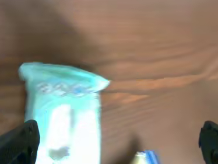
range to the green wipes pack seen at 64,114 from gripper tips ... 7.5 cm.
